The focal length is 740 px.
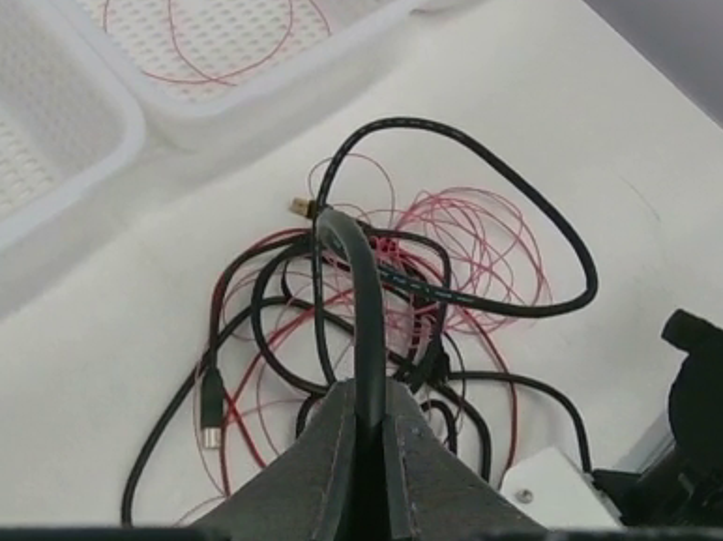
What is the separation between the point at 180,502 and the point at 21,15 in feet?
1.095

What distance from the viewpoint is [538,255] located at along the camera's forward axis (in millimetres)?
603

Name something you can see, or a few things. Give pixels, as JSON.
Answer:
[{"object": "thick black cable", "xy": [360, 292]}]

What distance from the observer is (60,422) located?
470 millimetres

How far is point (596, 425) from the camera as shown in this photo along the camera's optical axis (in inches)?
21.51

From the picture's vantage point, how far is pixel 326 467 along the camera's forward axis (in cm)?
9.7

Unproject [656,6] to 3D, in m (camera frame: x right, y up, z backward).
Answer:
(0.303, 0.271, -0.759)

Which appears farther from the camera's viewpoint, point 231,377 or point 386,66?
point 386,66

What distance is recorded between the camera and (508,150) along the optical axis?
642 millimetres

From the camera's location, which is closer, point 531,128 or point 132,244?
point 132,244

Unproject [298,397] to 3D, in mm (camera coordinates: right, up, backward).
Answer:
(-43, -89, -509)

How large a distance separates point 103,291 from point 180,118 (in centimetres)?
13.7

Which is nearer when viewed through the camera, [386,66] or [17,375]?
[17,375]

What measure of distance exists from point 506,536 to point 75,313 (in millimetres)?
512

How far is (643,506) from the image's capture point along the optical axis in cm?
32.5

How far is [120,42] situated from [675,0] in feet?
1.754

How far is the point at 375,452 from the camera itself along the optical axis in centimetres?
11.4

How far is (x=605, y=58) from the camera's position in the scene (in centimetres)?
71.6
